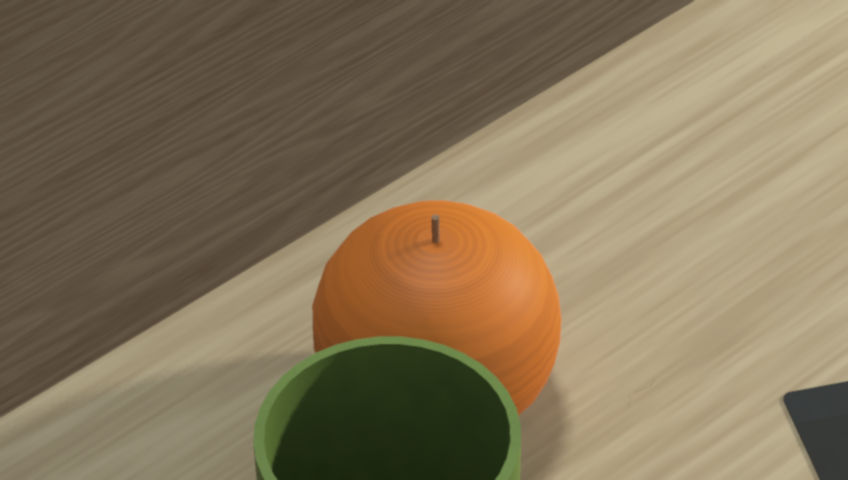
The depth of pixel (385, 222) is 783 mm.
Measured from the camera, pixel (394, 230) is 776 mm away.
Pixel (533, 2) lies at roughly 2207 mm from the camera.
